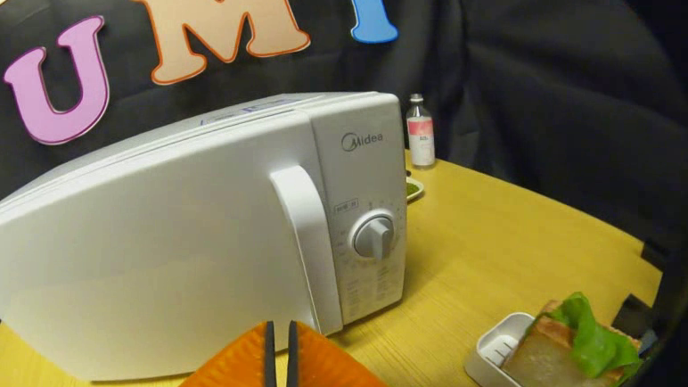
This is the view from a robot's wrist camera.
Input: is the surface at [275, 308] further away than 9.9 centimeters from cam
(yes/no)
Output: yes
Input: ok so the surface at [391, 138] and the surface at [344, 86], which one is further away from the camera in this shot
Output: It would be the surface at [344, 86].
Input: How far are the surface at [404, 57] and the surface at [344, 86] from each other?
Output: It's about 20.5 centimeters.
